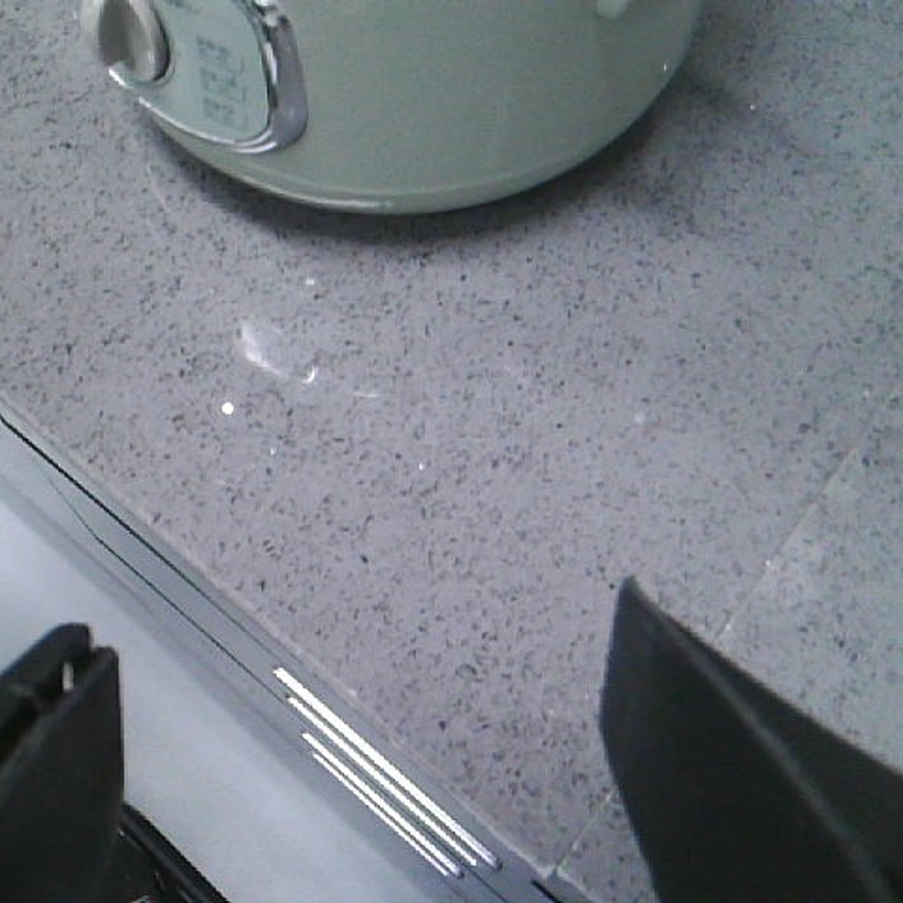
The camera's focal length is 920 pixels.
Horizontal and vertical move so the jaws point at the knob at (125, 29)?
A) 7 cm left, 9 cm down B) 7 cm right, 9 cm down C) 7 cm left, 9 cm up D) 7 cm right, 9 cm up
C
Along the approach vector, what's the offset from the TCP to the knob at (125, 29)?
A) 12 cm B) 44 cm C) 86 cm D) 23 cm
D
